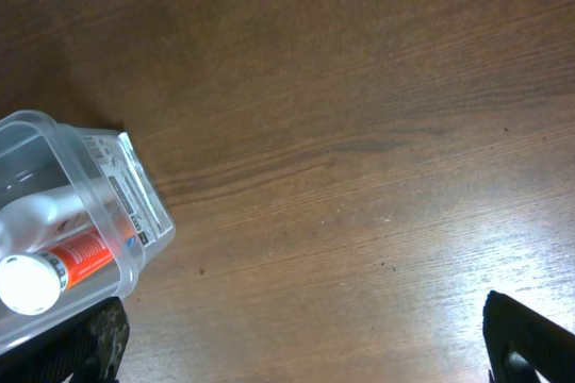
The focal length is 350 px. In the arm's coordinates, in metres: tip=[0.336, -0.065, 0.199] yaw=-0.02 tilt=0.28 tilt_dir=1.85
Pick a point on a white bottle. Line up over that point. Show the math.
White bottle: at (45, 214)
Spot straight below the gripper: (313, 191)
Gap right in the image ≈ -0.168 m
Gap up in the image ≈ -0.001 m
Image right, in the arm's axes = (cos(yaw), sin(yaw)) = (cos(-0.02), sin(-0.02)) = (1.000, -0.020)
Image up, in the arm's axes = (-sin(yaw), cos(yaw)) = (0.020, 1.000)
Move = gap right * image right + gap up * image up = -0.168 * (1.000, -0.020) + (-0.001) * (0.020, 1.000) = (-0.168, 0.002) m
Target = tip + move = (0.336, -0.065) + (-0.168, 0.002) = (0.168, -0.063) m
Length of the move = sqrt((-0.168)^2 + 0.002^2) = 0.168 m
Already lined up (within 0.02 m)? 0.168 >= 0.02, so no
